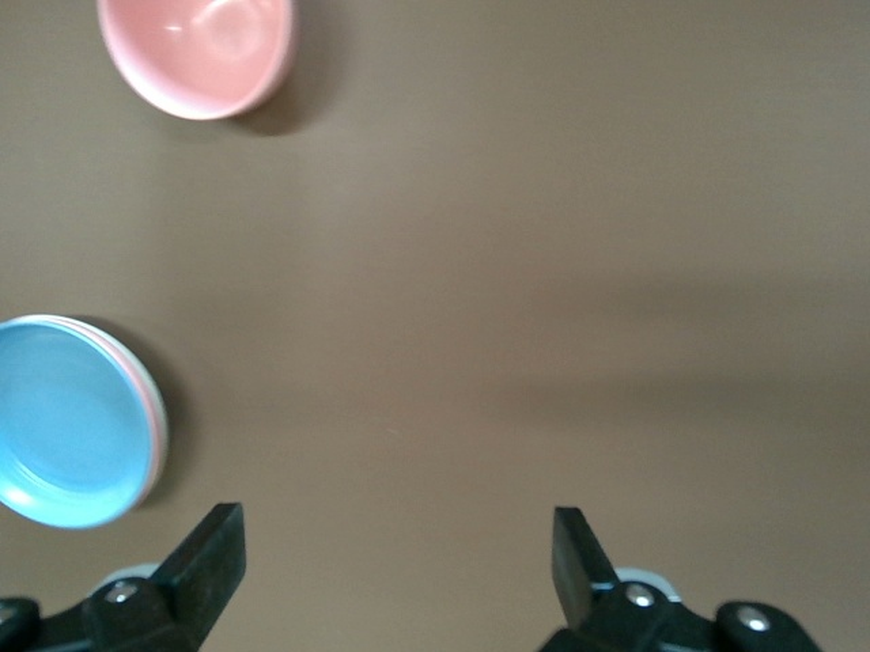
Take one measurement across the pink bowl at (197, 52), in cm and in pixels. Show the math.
Actual size ≈ 12.9 cm
Opposite edges: (113, 60), (291, 60)
Size in pixels = 291 − 113 = 178 px
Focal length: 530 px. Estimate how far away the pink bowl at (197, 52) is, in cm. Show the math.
Depth = focal length × actual size ÷ size in pixels = 530 × 12.9 ÷ 178 = 38.4 cm
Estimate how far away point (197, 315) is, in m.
0.465
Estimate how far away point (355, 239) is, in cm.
42.9
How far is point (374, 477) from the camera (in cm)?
47.9
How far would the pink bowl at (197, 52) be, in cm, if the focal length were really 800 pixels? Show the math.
Depth = focal length × actual size ÷ size in pixels = 800 × 12.9 ÷ 178 = 58.0 cm
